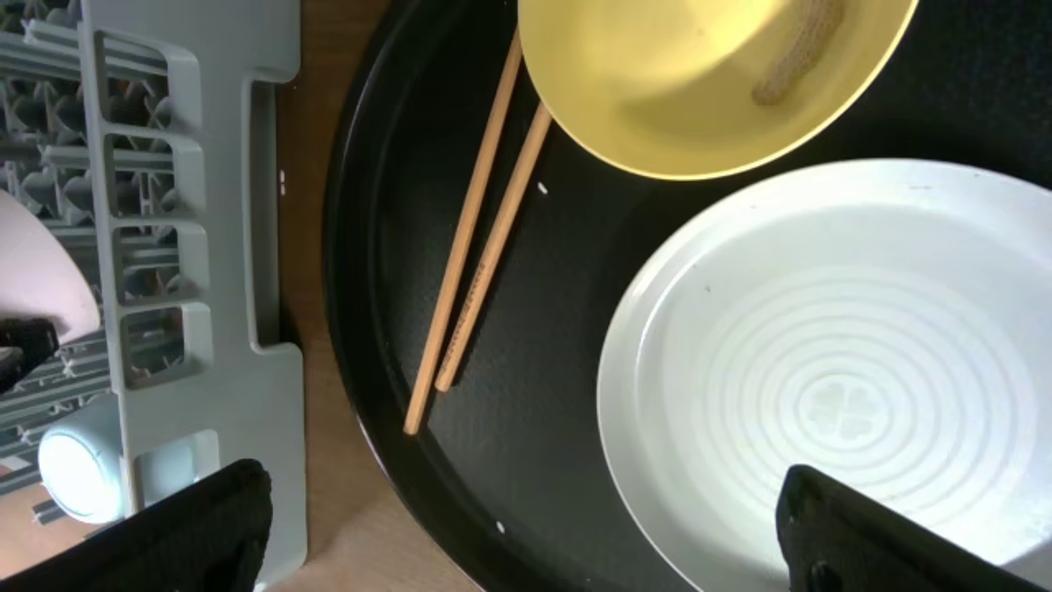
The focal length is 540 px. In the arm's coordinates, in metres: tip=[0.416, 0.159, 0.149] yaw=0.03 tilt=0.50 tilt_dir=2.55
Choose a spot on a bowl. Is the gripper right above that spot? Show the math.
Bowl: at (648, 66)
Going straight down, the gripper lands at: (663, 331)
Error right in the picture ≈ -0.010 m
Error up in the picture ≈ 0.108 m
Picture right, in the arm's axes = (cos(yaw), sin(yaw)) = (cos(0.03), sin(0.03)) = (1.000, 0.030)
Picture up, in the arm's axes = (-sin(yaw), cos(yaw)) = (-0.030, 1.000)
Move = error right · picture right + error up · picture up = -0.010 · (1.000, 0.030) + 0.108 · (-0.030, 1.000) = (-0.013, 0.108) m
Target = tip + move = (0.416, 0.159) + (-0.013, 0.108) = (0.403, 0.267) m
Length of the move = √((-0.013)² + 0.108²) = 0.109 m
Lined up (within 0.02 m)? 0.109 ≥ 0.02, so no
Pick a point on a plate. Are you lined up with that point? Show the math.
Plate: at (827, 344)
Going straight down, the gripper lands at: (663, 331)
Error right in the picture ≈ 0.062 m
Error up in the picture ≈ 0.000 m
Picture right, in the arm's axes = (cos(yaw), sin(yaw)) = (cos(0.03), sin(0.03)) = (1.000, 0.030)
Picture up, in the arm's axes = (-sin(yaw), cos(yaw)) = (-0.030, 1.000)
Move = error right · picture right + error up · picture up = 0.062 · (1.000, 0.030) + 0.000 · (-0.030, 1.000) = (0.062, 0.002) m
Target = tip + move = (0.416, 0.159) + (0.062, 0.002) = (0.478, 0.161) m
Length of the move = √(0.062² + 0.002²) = 0.062 m
Lined up (within 0.02 m)? 0.062 ≥ 0.02, so no
